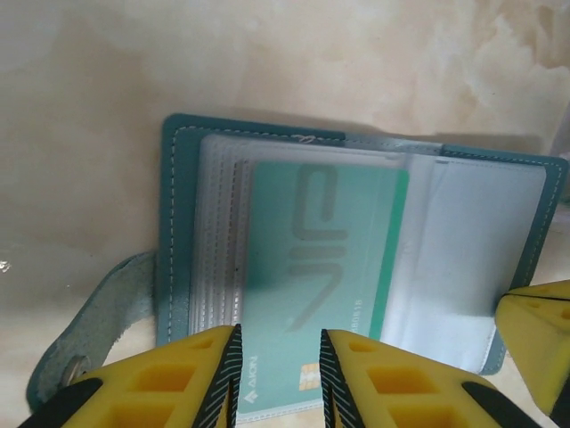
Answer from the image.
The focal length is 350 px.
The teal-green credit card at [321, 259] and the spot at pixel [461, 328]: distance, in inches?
3.2
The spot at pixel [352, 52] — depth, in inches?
4.4
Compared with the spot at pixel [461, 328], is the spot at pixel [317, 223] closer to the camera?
yes
